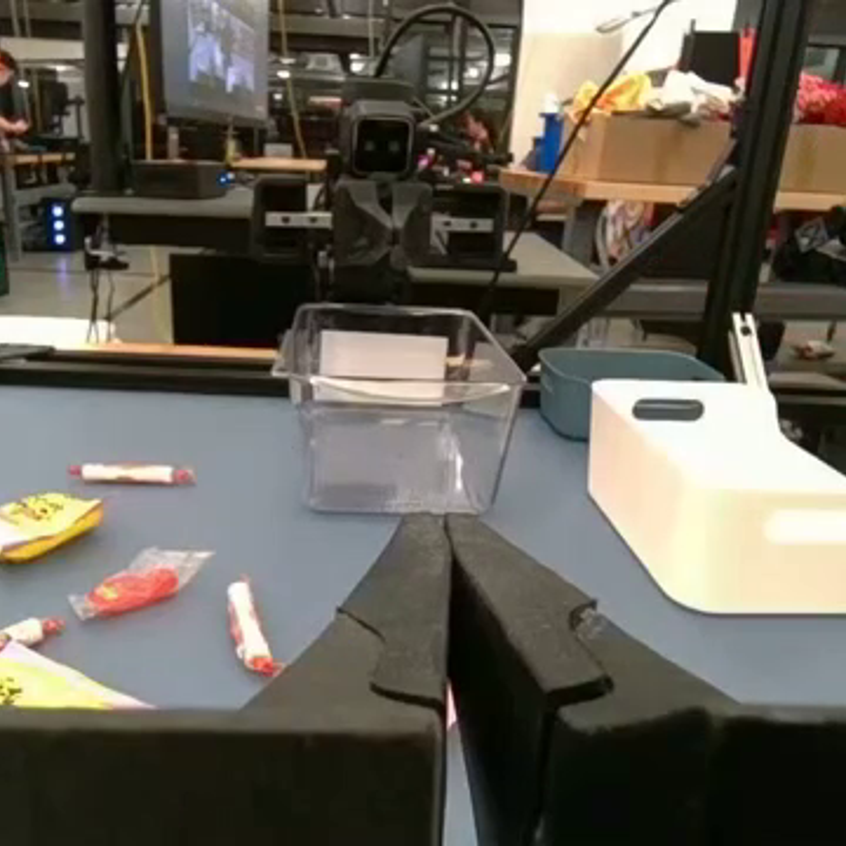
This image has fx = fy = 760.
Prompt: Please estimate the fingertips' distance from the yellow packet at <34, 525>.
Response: approx. 403 millimetres

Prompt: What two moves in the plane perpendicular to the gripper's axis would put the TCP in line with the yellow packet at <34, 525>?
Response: 213 millimetres to the left, 151 millimetres down

